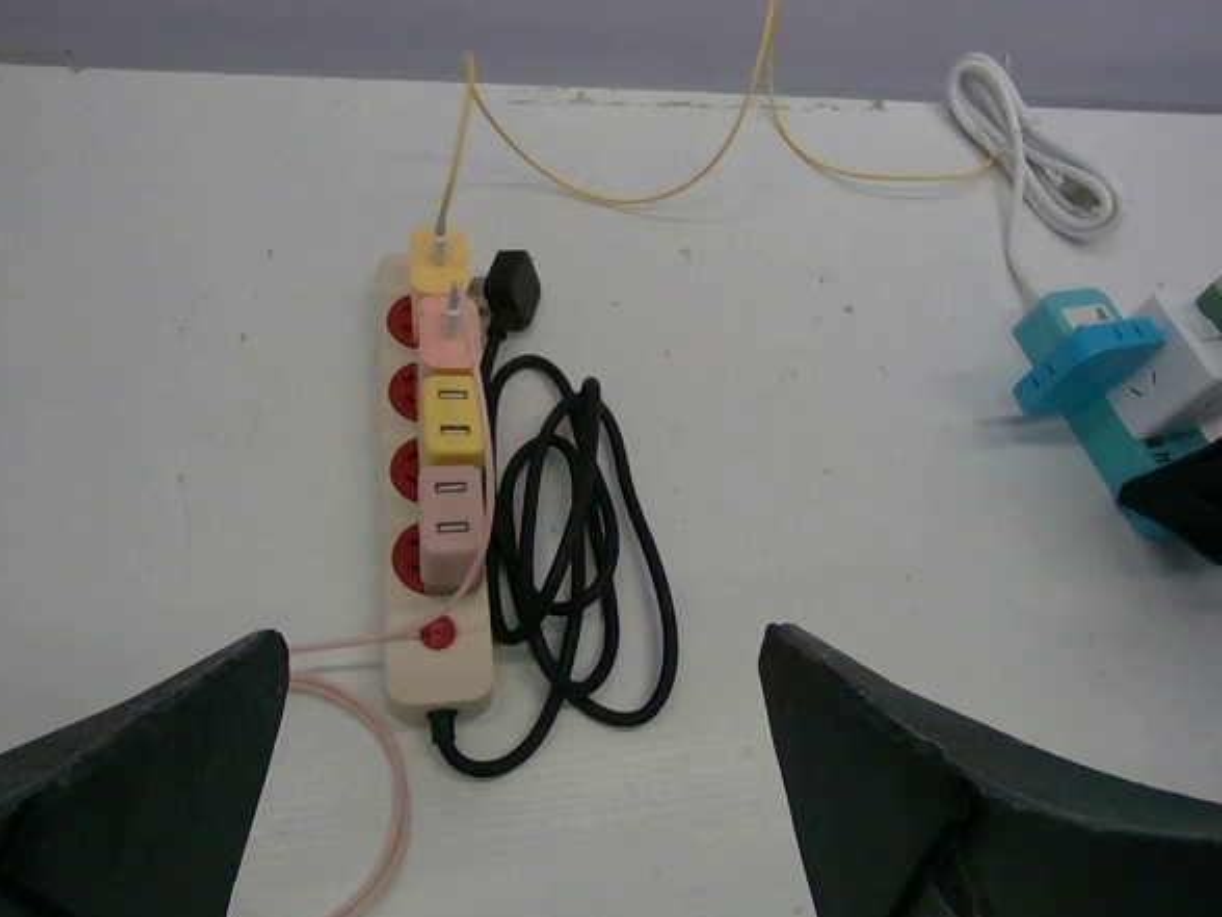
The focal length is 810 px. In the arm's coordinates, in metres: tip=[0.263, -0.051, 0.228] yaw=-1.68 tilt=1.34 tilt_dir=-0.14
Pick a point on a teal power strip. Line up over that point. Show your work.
Teal power strip: pixel (1063, 312)
Where the gripper would land: (482, 809)
Error right in the image ≈ 0.303 m
Error up in the image ≈ 0.251 m
Image right, in the arm's axes = (cos(yaw), sin(yaw)) = (cos(-1.68), sin(-1.68)) = (-0.109, -0.994)
Image up, in the arm's axes = (-sin(yaw), cos(yaw)) = (0.994, -0.109)
Move = error right * image right + error up * image up = 0.303 * (-0.109, -0.994) + 0.251 * (0.994, -0.109) = (0.216, -0.329) m
New position = tip + move = (0.263, -0.051) + (0.216, -0.329) = (0.479, -0.380) m
Length of the move = sqrt(0.216^2 + (-0.329)^2) = 0.394 m
Lined up already (within 0.02 m)? 0.394 >= 0.02, so no
